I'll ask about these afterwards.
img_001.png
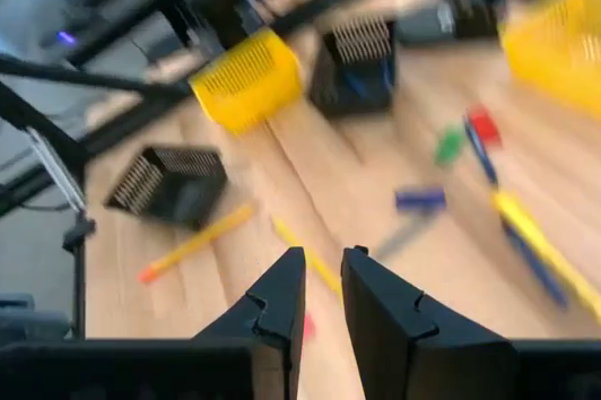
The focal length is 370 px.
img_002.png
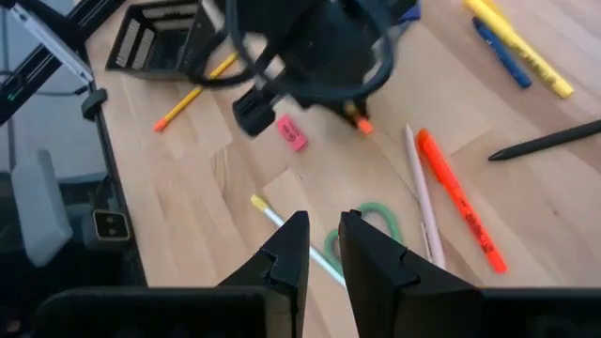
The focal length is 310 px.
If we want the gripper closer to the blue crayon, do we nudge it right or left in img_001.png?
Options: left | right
right
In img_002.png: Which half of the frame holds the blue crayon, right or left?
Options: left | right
right
